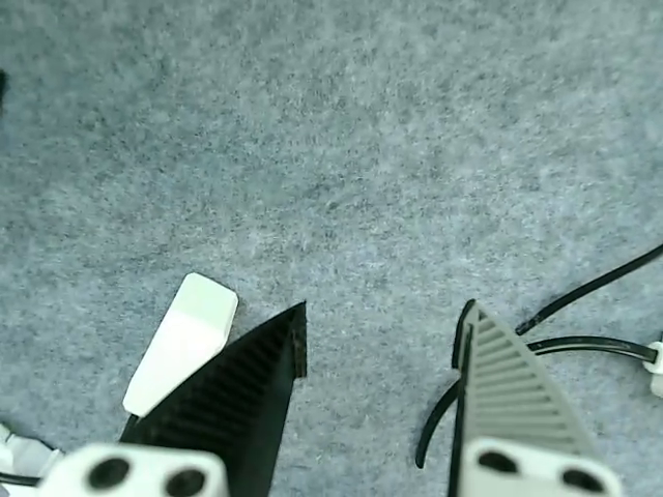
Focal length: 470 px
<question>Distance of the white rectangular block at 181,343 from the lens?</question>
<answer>Estimated at 14.6 centimeters.</answer>
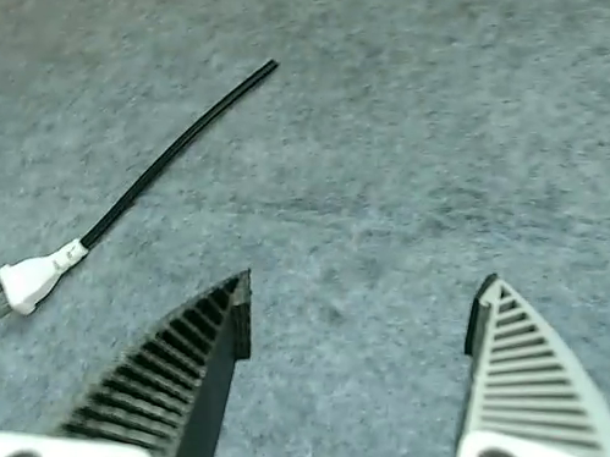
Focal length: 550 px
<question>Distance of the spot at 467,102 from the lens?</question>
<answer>Estimated at 23.3 centimeters.</answer>
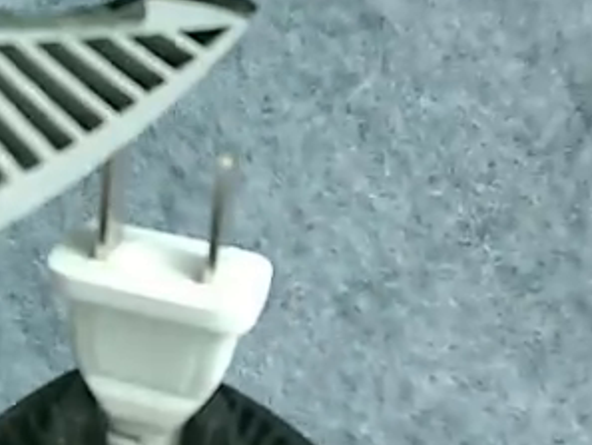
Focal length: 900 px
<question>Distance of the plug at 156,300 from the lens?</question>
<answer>Estimated at 10.5 centimeters.</answer>
